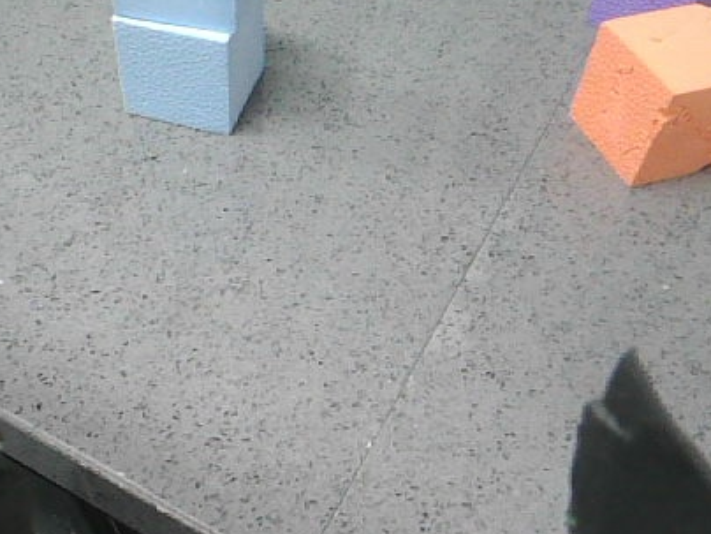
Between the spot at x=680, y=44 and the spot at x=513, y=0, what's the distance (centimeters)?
14.6 centimeters
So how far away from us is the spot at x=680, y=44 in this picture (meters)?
0.428 meters
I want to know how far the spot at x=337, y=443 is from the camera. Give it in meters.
0.341 meters
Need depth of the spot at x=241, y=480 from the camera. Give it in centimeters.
32.7 centimeters
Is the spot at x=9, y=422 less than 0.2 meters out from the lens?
no
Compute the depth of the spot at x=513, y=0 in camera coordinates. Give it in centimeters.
54.9 centimeters
